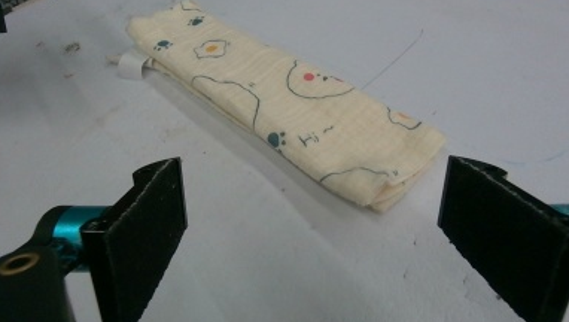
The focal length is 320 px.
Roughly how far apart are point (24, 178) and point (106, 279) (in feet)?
0.809

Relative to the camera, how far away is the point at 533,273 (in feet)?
0.230

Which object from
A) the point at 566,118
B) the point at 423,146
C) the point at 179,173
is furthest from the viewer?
the point at 566,118

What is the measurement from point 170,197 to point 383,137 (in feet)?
0.468

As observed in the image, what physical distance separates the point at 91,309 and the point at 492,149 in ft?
0.839

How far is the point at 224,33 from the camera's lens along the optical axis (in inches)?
11.36

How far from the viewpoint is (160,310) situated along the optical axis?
0.562ft

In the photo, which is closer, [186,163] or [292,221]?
[292,221]

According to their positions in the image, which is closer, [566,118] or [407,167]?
[407,167]

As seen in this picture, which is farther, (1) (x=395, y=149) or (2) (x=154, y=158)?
(2) (x=154, y=158)

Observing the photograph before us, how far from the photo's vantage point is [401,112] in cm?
21.2

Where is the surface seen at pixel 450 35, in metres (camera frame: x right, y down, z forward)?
(0.142, -0.107, 0.277)

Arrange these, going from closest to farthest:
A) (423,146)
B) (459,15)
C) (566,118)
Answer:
(423,146) < (566,118) < (459,15)

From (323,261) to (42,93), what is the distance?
31.7 centimetres

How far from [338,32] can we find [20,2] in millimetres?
461

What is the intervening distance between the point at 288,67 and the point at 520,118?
0.162 metres

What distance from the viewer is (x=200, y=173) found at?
8.81 inches

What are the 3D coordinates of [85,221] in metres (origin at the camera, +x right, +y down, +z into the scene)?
(-0.044, 0.013, 0.070)

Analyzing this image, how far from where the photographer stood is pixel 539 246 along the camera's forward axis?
0.225 ft

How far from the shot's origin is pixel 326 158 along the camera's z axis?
0.616 ft

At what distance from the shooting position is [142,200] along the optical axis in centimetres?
7.5

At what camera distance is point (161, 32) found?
29.8 centimetres

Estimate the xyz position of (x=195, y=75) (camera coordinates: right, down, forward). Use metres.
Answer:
(-0.069, -0.067, 0.251)
